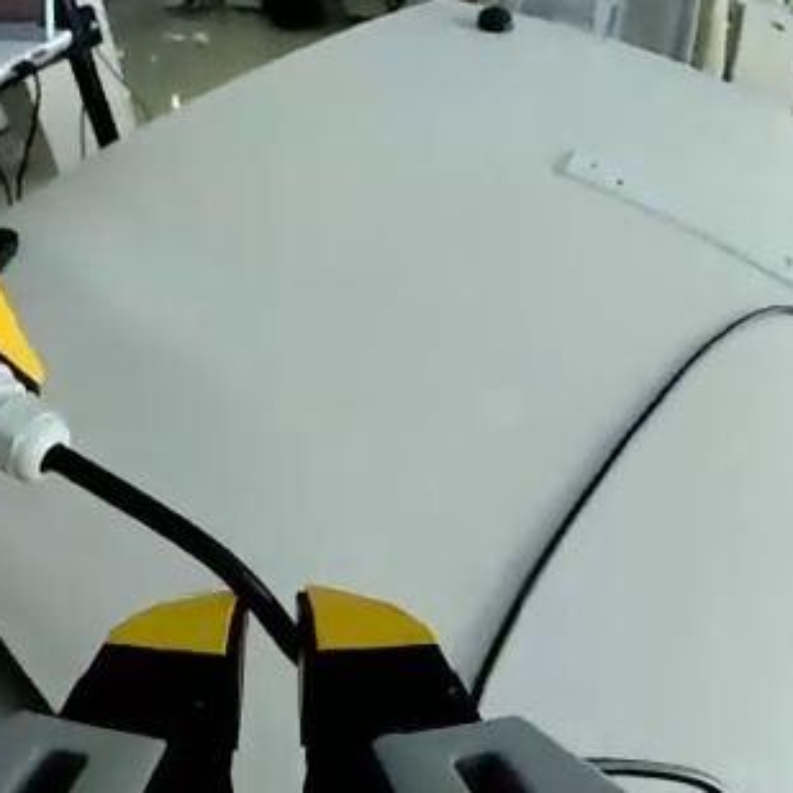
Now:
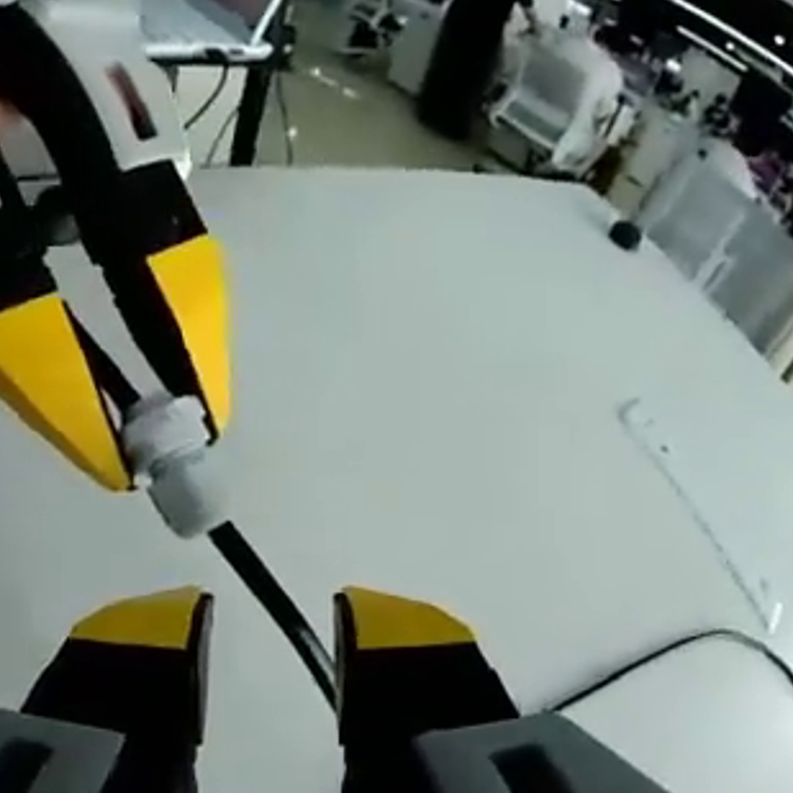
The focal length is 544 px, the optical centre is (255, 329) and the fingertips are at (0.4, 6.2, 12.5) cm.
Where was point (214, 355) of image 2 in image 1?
out of view
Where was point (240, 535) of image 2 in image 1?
[82, 456]
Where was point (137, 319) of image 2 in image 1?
out of view
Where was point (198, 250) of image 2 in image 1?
out of view
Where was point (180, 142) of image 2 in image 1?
out of view
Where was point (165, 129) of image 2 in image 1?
out of view
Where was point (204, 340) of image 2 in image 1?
out of view
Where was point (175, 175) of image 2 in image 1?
out of view
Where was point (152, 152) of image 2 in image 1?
out of view
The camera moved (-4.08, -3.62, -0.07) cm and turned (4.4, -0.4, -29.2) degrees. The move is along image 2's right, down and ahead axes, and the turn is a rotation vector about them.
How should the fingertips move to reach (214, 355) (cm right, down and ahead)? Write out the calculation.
Same point in image 1: out of view, so can't triangulate
Depth ≈ 13.3 cm
Right of the camera = (x − centre x) × depth / focal length = (214 − 255) × 13.3 / 544 = -1.0 cm
Down from the camera = (y − centre y) × depth / focal length = (355 − 329) × 13.3 / 544 = 0.6 cm
Offset = (right, down, depth) − fingertips = (-1.0, 0.6, 13.3) − (0.4, 6.2, 12.5) = (-1.4, -5.6, 0.8) cm
Would the fingertips close on that exact spot? no
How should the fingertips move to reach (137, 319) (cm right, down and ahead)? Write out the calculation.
Same point in image 1: out of view, so can't triangulate
Depth ≈ 13.6 cm
Right of the camera = (x − centre x) × depth / focal length = (137 − 255) × 13.6 / 544 = -2.9 cm
Down from the camera = (y − centre y) × depth / focal length = (319 − 329) × 13.6 / 544 = -0.2 cm
Offset = (right, down, depth) − fingertips = (-2.9, -0.2, 13.6) − (0.4, 6.2, 12.5) = (-3.3, -6.4, 1.1) cm
Would the fingertips close on that exact spot? no
